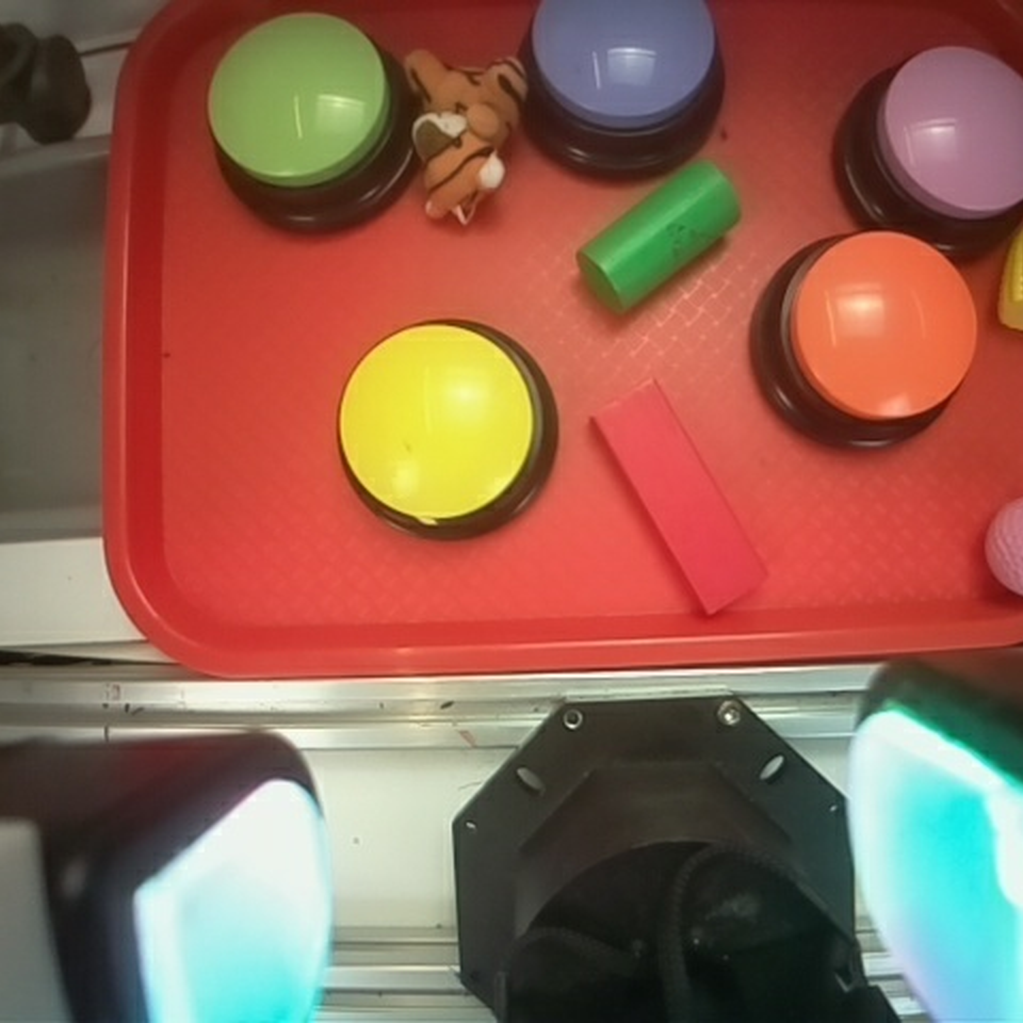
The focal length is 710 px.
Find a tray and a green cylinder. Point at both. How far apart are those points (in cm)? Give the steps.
Tray: at (184, 578), depth: about 28.6 cm
Green cylinder: at (657, 235), depth: about 26.6 cm
Offset across the image: about 23.6 cm
Depth offset = 28.6 - 26.6 = 2.0 cm
Total distance = sqrt(offset across the image^2 + depth offset^2) = sqrt(23.6^2 + 2.0^2) = 23.7 cm
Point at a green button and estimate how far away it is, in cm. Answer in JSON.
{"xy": [301, 103], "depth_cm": 26.1}
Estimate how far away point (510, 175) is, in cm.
29.3
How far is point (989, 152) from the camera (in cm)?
26.5
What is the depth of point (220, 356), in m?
0.289
